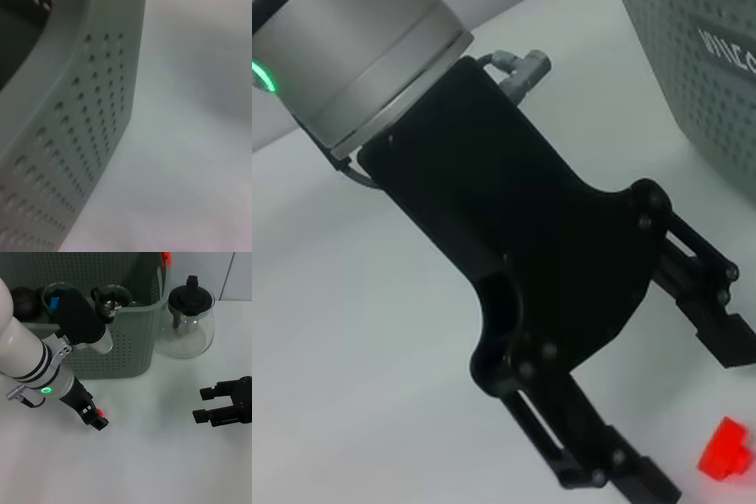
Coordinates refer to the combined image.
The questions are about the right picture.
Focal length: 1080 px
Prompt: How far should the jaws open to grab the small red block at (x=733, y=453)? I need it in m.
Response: 0.015 metres

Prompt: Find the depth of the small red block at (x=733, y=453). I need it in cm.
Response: 36.8 centimetres

